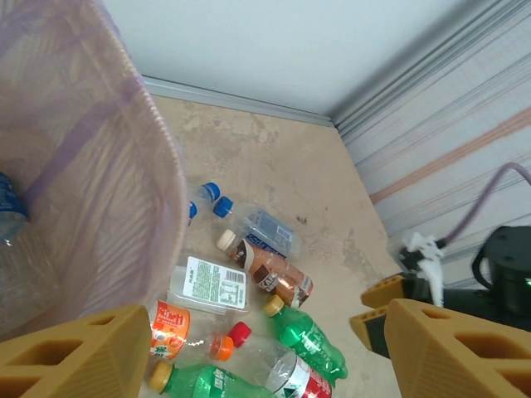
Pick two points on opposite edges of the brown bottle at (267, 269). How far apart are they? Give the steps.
True size ≈ 16.2 cm
Edges: (220, 237), (306, 297)
Apparent size = √((306 − 220)² + (297 − 237)²) = 105 px
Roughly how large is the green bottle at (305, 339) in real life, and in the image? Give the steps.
True size ≈ 16.4 cm
Edges: (267, 301), (344, 378)
Apparent size = √((344 − 267)² + (378 − 301)²) = 109 px
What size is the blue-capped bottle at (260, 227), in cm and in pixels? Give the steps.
True size ≈ 16.4 cm
Edges: (212, 210), (301, 242)
Apparent size = √((301 − 212)² + (242 − 210)²) = 95 px
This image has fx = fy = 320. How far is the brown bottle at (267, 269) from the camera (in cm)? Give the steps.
Distance = focal length × true size / apparent size = 320 × 16.2 / 105 = 49.4 cm
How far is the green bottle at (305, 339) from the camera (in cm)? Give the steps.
Distance = focal length × true size / apparent size = 320 × 16.4 / 109 = 48.1 cm
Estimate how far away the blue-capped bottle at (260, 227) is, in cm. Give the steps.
Distance = focal length × true size / apparent size = 320 × 16.4 / 95 = 55.2 cm
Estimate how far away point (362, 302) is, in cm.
43.6
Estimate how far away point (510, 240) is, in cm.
28.9
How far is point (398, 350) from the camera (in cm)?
8.5
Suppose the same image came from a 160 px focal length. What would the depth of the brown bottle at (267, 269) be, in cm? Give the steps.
Distance = focal length × true size / apparent size = 160 × 16.2 / 105 = 24.7 cm
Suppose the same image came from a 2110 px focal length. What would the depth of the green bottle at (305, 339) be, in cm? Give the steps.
Distance = focal length × true size / apparent size = 2110 × 16.4 / 109 = 317.5 cm
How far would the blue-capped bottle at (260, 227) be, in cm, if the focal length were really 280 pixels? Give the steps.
Distance = focal length × true size / apparent size = 280 × 16.4 / 95 = 48.3 cm
